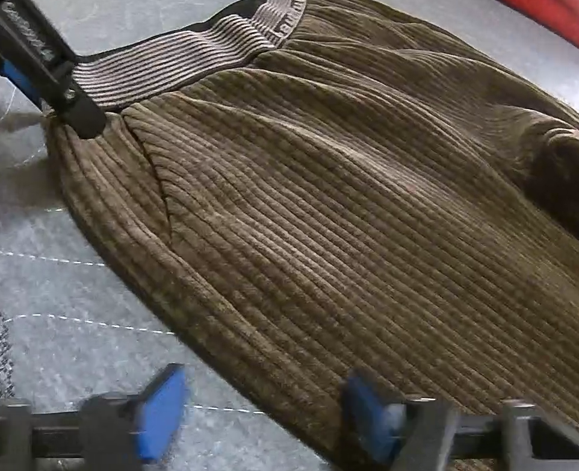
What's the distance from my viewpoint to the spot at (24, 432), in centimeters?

about 7.2 centimeters

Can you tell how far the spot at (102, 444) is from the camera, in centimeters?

about 7.3 centimeters

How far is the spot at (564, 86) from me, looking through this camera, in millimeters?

about 552 millimeters

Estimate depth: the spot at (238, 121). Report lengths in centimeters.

about 26.0 centimeters

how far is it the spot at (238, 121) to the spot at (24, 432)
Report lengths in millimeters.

about 217 millimeters

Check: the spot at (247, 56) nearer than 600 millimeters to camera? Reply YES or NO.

YES

